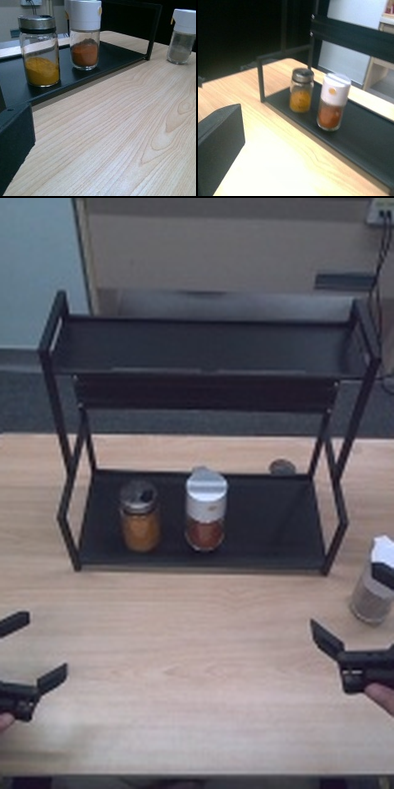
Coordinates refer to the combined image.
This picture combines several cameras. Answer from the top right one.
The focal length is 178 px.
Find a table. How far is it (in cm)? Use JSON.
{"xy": [206, 103], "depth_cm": 51.2}
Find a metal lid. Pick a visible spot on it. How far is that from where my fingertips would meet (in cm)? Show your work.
Where the fingertips would meet: at (325, 108), depth ~ 11.2 cm
Metal lid: at (303, 76), depth ~ 41.6 cm
Ahead = object depth - fingertip depth = 41.6 - 11.2 = 30.4 cm
Right of the fingertips ~ -2.8 cm
Down from the fingertips ~ -5.7 cm
Total distance = sqrt(ahead**2 + right**2 + down**2) = sqrt(30.4**2 + (-2.8)**2 + (-5.7)**2) = 31.1 cm
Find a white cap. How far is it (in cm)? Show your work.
Position in the image: (333, 101)
Opposite edges: (333, 105), (338, 74)
Span in pixels = sqrt((338 - 333)**2 + (105 - 74)**2) = 31 px
Physical span ~ 6.5 cm
Distance = focal length * physical span / span in pixels = 178 * 6.5 / 31 = 37.3 cm
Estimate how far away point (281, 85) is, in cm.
63.9
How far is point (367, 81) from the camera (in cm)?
186.9
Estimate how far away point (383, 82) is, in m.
2.17
